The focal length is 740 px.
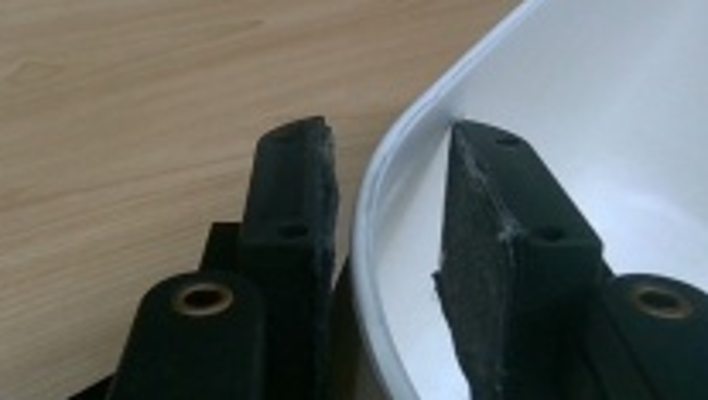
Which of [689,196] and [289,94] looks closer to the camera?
[689,196]

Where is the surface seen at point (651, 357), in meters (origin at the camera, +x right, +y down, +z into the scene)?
(0.026, 0.013, 0.066)

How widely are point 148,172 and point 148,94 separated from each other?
0.041m

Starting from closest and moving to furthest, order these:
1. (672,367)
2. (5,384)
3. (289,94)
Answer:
(672,367)
(5,384)
(289,94)

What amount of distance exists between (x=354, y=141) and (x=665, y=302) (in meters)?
0.228

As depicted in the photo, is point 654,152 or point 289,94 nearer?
point 654,152

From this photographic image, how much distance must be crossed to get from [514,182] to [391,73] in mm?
247

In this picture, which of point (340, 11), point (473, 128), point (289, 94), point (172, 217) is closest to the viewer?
point (473, 128)

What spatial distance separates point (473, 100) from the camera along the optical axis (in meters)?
0.155

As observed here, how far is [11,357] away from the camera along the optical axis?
20.6 cm

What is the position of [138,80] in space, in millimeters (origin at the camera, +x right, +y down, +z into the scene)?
(-86, -48, 288)

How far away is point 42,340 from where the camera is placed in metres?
0.212

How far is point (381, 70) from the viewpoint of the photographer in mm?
331

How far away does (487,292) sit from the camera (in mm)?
86

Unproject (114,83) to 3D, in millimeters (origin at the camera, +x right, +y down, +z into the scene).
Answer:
(-94, -46, 284)

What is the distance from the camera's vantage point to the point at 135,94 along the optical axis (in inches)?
11.16

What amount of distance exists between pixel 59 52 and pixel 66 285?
110 mm

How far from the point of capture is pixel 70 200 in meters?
0.244

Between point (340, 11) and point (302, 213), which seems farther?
point (340, 11)

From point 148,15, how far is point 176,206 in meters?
0.107

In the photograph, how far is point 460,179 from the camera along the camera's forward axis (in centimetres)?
10.0

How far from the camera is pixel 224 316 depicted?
70 mm
